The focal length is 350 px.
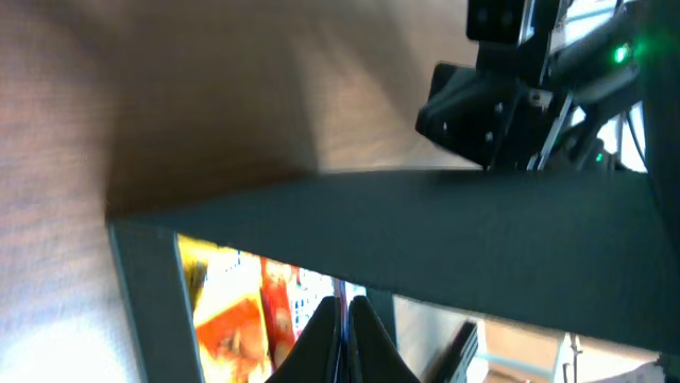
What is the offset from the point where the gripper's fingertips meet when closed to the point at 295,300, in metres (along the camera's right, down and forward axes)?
(-0.037, 0.054, 0.182)

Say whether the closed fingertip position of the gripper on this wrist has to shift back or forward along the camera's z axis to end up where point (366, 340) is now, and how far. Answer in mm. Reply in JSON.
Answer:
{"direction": "back", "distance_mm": 28}

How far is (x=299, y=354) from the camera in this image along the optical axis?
0.062m

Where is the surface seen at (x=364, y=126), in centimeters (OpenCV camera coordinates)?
(2.8, -8.2, 43.0)

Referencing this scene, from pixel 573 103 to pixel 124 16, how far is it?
13.23 inches

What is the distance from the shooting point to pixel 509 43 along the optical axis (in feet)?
0.779

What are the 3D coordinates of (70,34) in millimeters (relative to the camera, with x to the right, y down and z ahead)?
(-159, -92, 199)

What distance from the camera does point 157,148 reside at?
9.35 inches

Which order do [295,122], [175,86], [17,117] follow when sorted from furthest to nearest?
[295,122], [175,86], [17,117]

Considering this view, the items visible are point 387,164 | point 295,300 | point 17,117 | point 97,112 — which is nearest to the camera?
point 17,117

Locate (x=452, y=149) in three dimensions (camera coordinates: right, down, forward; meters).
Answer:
(0.075, -0.029, 0.238)

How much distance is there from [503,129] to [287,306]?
0.209 m

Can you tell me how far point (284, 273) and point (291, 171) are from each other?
104mm

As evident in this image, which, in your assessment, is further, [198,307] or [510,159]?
[510,159]

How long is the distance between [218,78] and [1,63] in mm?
126

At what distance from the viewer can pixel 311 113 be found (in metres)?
0.356

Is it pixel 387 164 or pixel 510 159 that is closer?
pixel 510 159

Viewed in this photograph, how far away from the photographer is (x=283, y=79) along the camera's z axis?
0.326 m

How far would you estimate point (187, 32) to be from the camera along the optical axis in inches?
9.95

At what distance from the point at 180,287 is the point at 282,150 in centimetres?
17.2

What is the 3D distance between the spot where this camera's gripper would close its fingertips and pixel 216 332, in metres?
0.176

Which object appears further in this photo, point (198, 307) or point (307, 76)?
point (307, 76)

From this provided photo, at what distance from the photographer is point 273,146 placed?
0.317m

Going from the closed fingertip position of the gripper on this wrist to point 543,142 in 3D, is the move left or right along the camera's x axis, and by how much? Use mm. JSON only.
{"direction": "right", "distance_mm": 141}

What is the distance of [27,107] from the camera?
0.185 m

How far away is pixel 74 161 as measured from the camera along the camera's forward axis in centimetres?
20.1

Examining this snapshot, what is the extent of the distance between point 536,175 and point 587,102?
0.323ft
